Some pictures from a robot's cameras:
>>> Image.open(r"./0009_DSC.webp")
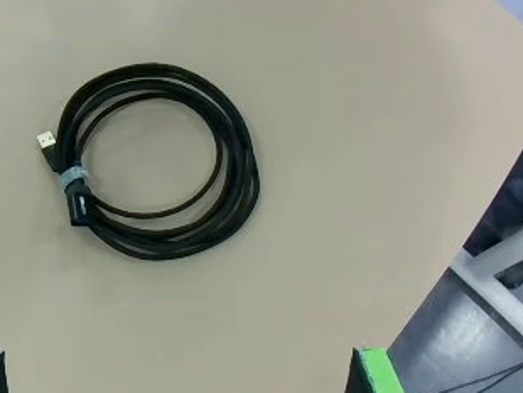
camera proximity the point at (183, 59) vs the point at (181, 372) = point at (181, 372)
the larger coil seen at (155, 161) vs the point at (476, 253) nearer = larger coil seen at (155, 161)
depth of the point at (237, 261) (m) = 0.450
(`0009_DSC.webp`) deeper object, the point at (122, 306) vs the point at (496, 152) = point at (496, 152)
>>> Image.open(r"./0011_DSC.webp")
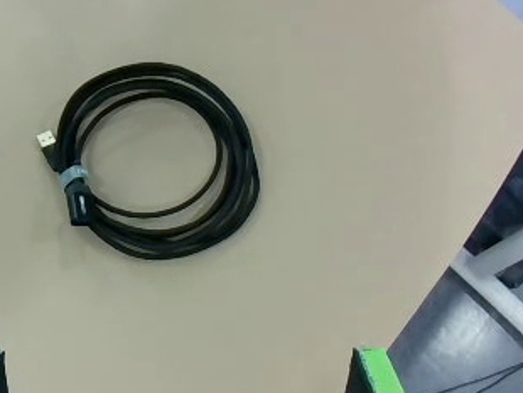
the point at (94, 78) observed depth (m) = 0.464
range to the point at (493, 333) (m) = 1.403
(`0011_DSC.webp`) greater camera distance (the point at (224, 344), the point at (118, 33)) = point at (118, 33)
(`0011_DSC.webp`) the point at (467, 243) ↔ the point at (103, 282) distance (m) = 1.177
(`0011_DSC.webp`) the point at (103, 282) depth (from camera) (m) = 0.428
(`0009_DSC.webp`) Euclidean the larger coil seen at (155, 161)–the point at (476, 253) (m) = 1.143
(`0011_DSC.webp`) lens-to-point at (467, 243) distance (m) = 1.427
